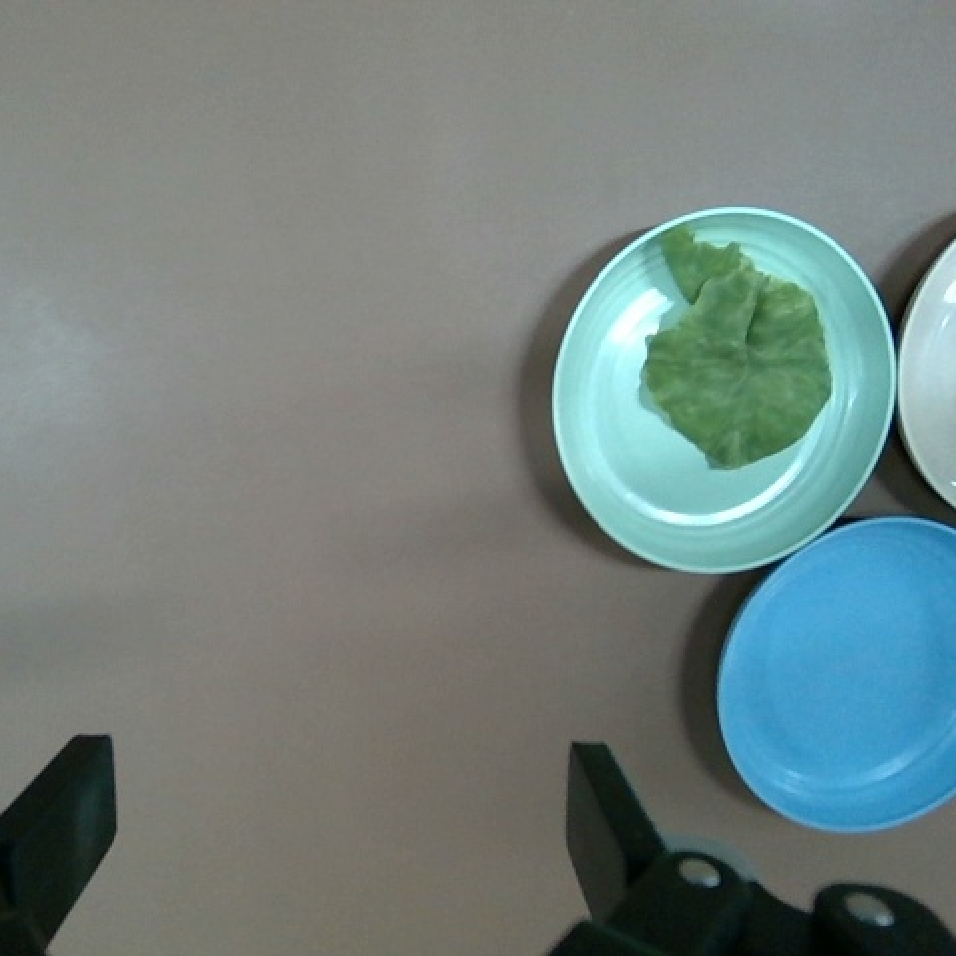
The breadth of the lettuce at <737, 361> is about 11cm.
